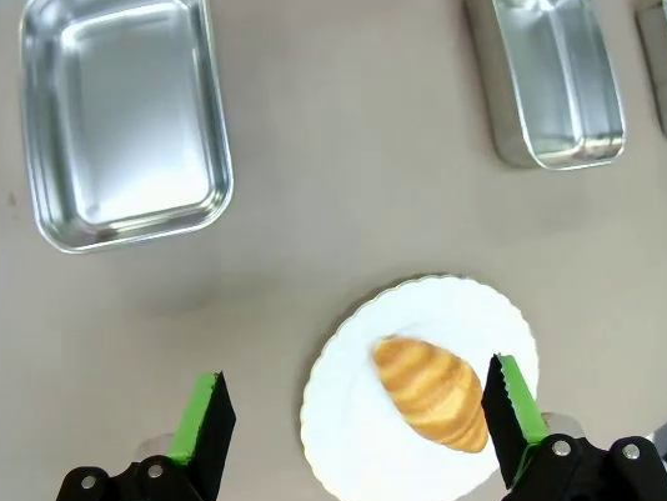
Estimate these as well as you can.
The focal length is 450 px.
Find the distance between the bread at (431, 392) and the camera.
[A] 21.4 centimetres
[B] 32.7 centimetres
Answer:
[B]
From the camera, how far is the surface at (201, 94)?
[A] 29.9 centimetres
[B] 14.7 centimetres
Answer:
[A]
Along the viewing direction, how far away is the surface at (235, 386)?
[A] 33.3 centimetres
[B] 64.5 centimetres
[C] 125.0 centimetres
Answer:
[A]
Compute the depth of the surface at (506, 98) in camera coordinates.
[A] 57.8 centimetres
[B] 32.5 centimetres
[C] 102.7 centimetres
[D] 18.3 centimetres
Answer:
[B]
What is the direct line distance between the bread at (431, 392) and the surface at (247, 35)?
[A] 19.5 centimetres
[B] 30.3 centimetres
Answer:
[B]
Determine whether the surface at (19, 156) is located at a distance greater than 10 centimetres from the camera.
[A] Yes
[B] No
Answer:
[A]
